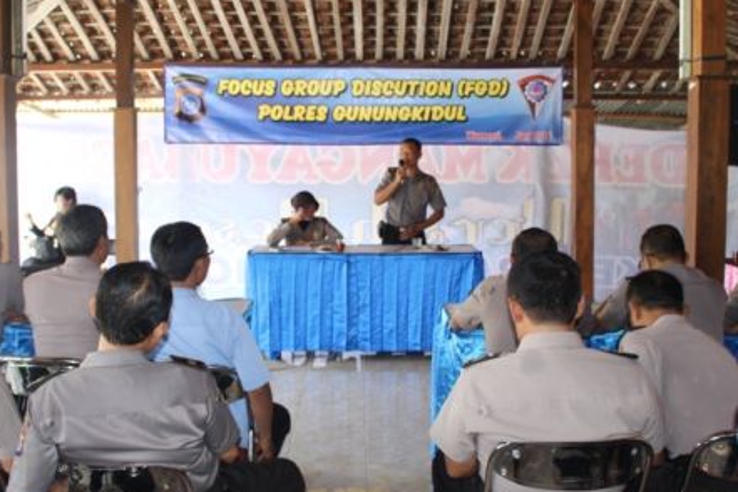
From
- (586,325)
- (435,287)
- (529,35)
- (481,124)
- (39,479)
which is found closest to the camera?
(39,479)

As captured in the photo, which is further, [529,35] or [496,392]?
[529,35]

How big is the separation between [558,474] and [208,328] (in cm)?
143

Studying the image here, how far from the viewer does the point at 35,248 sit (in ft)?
28.4

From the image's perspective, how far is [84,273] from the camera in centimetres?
397

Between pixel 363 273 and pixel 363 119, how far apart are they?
10.5ft

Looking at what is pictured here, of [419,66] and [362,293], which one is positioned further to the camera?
[419,66]

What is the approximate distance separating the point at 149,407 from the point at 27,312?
1869mm

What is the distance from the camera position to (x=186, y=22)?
11691mm

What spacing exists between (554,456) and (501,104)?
795 cm

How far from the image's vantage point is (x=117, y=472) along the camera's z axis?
7.50 ft

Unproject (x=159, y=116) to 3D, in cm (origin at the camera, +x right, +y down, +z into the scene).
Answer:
(-253, -157, 1115)

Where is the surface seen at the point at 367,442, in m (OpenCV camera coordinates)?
(-0.01, 1.10, 5.20)

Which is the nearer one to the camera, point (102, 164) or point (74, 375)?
point (74, 375)

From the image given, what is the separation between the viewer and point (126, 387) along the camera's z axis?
2378mm

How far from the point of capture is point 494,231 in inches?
436

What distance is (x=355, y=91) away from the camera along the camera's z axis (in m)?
10.1

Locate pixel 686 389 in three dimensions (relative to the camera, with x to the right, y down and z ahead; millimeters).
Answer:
(1006, 453, 2935)

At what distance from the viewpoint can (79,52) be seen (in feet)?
40.9

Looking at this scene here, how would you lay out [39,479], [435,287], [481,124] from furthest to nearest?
[481,124]
[435,287]
[39,479]

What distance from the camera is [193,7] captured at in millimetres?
11192

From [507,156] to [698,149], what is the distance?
593 cm

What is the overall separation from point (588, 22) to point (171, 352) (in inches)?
285
